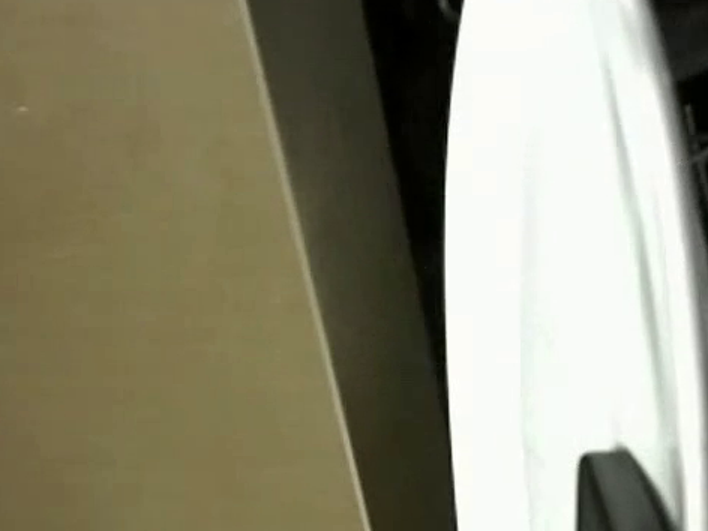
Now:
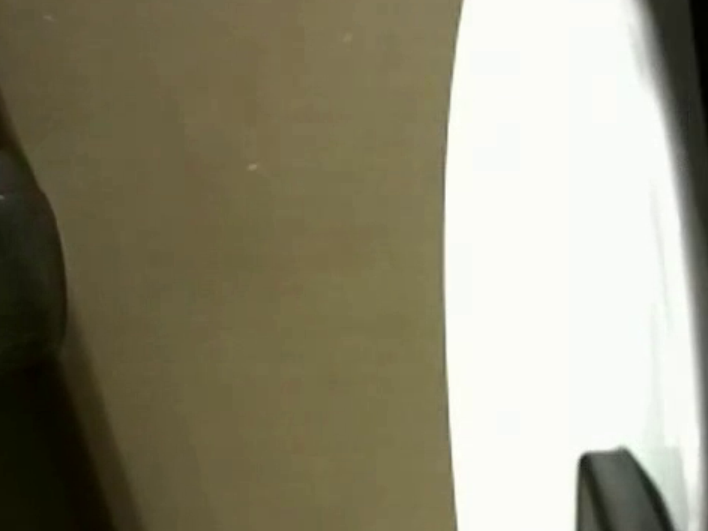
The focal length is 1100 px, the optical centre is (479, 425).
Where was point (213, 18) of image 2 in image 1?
out of view
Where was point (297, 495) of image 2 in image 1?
[32, 462]
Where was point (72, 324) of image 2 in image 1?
out of view
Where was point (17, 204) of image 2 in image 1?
out of view
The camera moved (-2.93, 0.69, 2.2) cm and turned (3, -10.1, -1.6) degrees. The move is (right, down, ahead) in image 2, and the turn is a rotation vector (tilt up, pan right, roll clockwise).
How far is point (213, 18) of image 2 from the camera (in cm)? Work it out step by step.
Same point in image 1: out of view, so can't triangulate
Depth ≈ 40.4 cm
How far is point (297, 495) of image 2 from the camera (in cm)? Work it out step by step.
Same point in image 1: (32, 462)
Lens distortion: small
Without the rotation = (32, 462) rotated by (-3, 10.1, 1.6) degrees = (242, 507)
Parallax in x = 242 - 297 = -55 px
Pixels from centre = 242 - 479 = -237 px
Depth = (focal length × move right - pixels from centre × move ahead) / parallax = (1100 × (-2.93) - (-237) × 2.2) / (-55) = (-3223 - (-521.4)) / (-55) = -2701.6 / (-55) = 49.1 cm
